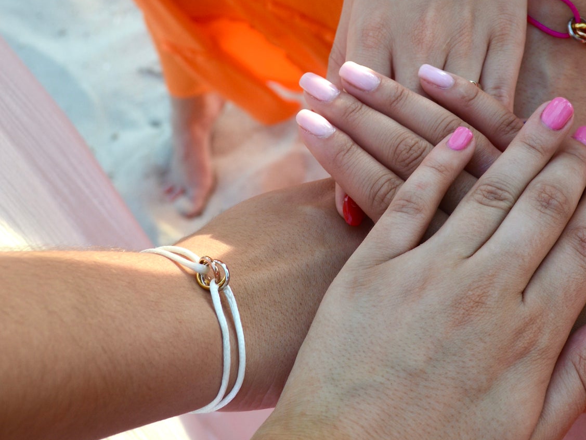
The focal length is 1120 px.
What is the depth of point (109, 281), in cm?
39.4
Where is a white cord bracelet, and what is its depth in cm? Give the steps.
Position in the image: (215, 287)
Endpoints: (188, 248), (237, 394)
Size in the image = sqrt((237 - 188)^2 + (394 - 248)^2) = 154 px
Real size ≈ 5.8 cm
Depth = focal length * real size / size in the image = 1120 * 5.8 / 154 = 42.2 cm
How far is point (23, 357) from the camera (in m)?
0.344
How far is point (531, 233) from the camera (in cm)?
41.0
